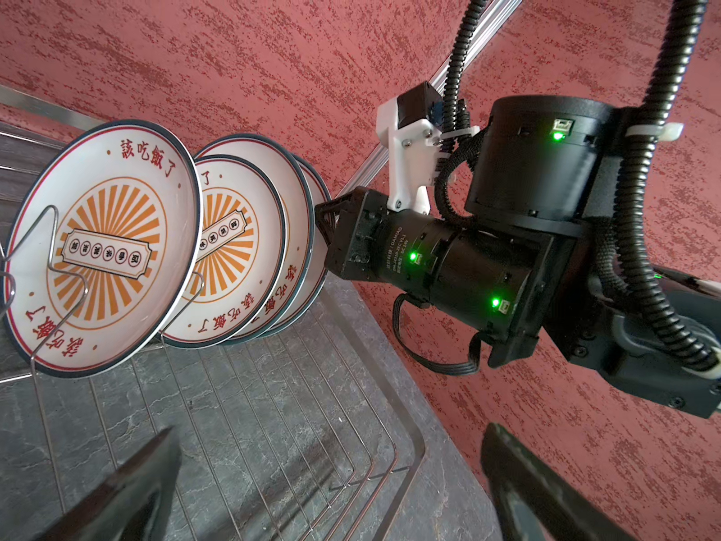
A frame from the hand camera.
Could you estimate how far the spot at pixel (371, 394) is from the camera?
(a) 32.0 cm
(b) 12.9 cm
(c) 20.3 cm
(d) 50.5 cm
d
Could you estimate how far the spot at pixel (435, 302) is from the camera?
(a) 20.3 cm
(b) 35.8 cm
a
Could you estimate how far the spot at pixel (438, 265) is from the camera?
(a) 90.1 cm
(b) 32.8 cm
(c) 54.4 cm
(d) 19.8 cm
d
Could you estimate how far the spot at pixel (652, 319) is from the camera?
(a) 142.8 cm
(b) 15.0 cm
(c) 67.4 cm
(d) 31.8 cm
b
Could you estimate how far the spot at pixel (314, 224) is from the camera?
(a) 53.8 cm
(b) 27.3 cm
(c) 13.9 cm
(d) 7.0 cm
b
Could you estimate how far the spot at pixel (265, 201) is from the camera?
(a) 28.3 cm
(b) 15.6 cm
a
